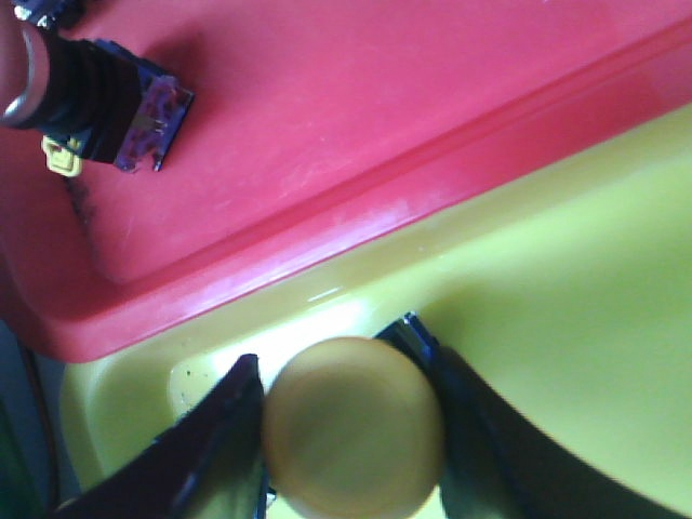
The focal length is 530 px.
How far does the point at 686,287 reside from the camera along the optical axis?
0.510 ft

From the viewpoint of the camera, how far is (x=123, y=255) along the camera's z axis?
206mm

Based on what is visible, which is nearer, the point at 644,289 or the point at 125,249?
the point at 644,289

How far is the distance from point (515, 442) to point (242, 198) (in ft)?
0.453

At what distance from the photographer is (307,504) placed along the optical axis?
96mm

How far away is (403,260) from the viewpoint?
0.169 metres

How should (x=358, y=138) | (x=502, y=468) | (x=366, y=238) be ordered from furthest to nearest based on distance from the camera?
(x=358, y=138), (x=366, y=238), (x=502, y=468)

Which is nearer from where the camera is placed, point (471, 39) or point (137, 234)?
point (471, 39)

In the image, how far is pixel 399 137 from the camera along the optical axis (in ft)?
0.574

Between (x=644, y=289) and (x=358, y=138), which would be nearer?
(x=644, y=289)

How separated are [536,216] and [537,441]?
0.099m

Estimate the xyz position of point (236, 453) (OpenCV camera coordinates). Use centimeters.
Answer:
(-1.7, 3.3, 8.5)

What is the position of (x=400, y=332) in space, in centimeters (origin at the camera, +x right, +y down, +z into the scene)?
(1.9, 2.8, 17.7)

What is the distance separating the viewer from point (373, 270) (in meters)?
0.170

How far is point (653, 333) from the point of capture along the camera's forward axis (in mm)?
158

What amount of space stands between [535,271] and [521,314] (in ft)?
0.046

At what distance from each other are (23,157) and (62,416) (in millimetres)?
97

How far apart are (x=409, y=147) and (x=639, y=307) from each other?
84 mm

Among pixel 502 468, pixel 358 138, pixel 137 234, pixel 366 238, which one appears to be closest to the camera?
pixel 502 468

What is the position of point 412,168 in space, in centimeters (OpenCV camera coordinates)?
(2.0, -2.2, 15.1)

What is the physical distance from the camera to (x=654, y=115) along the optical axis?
0.131 meters

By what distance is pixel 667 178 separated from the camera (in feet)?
0.507

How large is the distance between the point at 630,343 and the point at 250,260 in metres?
0.116
